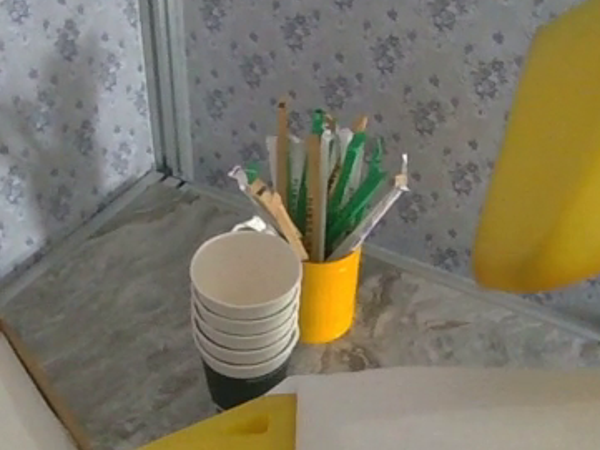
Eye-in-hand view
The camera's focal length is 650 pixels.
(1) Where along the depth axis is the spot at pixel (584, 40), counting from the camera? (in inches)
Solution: It's roughly 2.4 in from the lens.
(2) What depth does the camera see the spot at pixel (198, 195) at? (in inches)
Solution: It's roughly 35.0 in from the lens.
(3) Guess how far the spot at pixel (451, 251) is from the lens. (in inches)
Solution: It's about 33.2 in away.
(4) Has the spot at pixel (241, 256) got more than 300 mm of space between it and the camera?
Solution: yes
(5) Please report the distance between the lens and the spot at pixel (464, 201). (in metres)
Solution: 0.791 m from the camera.
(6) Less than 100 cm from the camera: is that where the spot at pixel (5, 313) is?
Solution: yes
